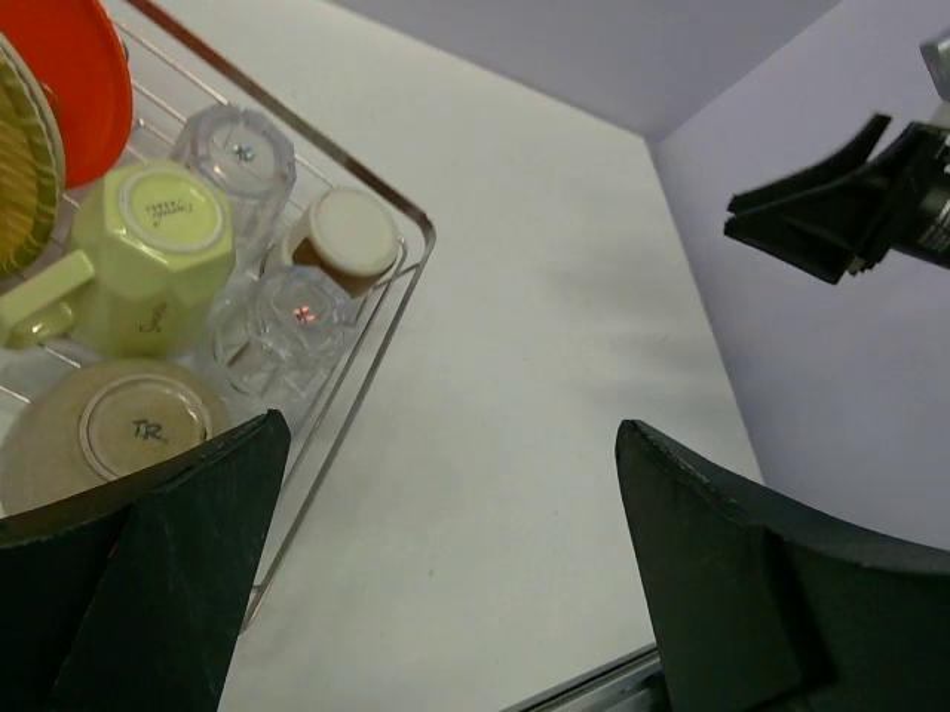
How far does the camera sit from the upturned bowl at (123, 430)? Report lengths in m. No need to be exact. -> Roughly 0.28 metres from the viewpoint.
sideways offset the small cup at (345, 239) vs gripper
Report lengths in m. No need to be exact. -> 0.08 metres to the left.
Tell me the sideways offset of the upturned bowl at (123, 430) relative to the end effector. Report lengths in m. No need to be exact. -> It's 0.16 metres to the left.
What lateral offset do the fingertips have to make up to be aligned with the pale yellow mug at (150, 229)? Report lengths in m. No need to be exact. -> Roughly 0.15 metres to the left.
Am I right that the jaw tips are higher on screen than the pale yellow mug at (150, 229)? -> No.
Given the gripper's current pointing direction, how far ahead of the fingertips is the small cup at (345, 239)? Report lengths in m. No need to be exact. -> 0.21 metres forward.
